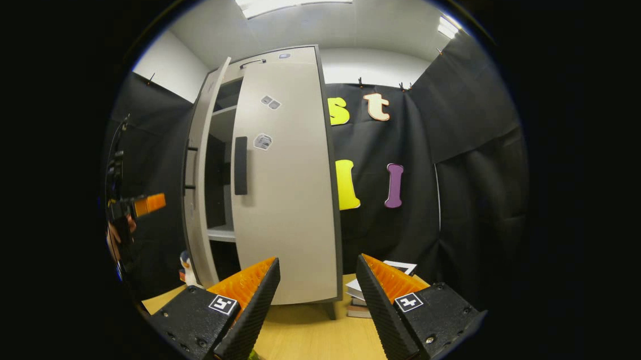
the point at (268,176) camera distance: 35 centimetres.
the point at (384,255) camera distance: 84 centimetres.
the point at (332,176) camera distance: 38 centimetres.
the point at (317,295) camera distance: 32 centimetres.
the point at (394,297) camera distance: 7 centimetres.
